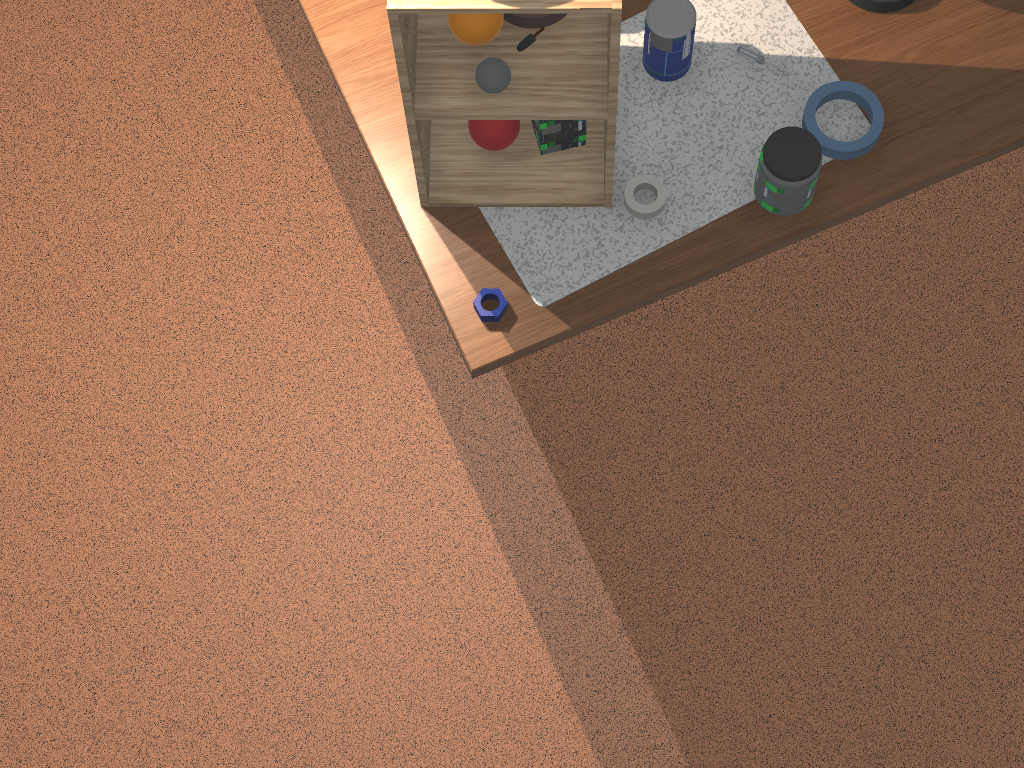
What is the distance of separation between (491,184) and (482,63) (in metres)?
0.280

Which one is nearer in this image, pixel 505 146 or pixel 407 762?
pixel 505 146

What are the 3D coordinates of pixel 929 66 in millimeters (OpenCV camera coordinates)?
(563, -428, 2538)

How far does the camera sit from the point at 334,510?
328.5cm

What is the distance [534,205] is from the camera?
8.132 ft

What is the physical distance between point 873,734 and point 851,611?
0.688ft

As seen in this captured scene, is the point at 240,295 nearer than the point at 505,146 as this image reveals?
No

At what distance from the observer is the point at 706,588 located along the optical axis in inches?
126.71

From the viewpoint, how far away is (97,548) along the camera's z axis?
327.4cm

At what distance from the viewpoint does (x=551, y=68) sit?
226.7 centimetres

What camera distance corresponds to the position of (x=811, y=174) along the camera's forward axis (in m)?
2.373

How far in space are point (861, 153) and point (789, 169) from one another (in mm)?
169

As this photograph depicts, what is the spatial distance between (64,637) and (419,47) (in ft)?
4.661

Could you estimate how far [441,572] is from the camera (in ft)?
10.635

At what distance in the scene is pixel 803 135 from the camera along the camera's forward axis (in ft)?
7.813

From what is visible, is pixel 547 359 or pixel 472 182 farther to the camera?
pixel 547 359

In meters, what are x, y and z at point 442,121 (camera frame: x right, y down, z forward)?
(-0.093, -0.351, 2.518)

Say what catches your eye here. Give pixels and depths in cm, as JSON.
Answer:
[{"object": "can", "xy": [669, 39], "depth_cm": 243.2}]
